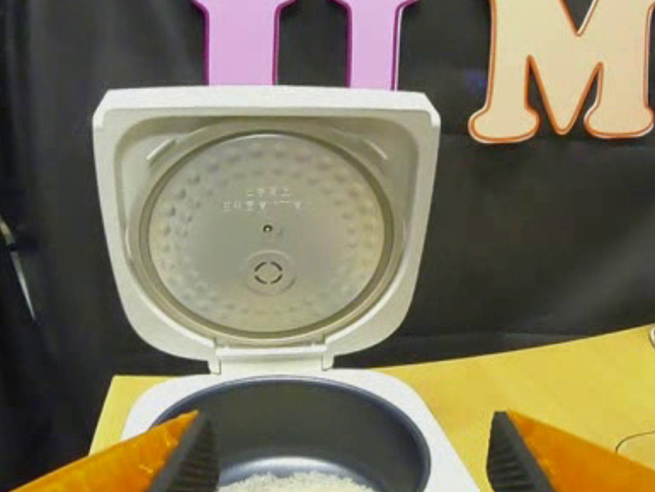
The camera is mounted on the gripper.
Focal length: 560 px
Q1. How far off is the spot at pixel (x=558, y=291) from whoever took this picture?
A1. 33.3 inches.

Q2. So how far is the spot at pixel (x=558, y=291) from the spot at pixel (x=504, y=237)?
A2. 6.3 inches.

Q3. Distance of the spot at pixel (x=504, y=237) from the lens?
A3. 31.5 inches.

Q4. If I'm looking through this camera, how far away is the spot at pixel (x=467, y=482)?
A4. 12.5 inches.

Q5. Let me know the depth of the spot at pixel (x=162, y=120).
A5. 12.8 inches.

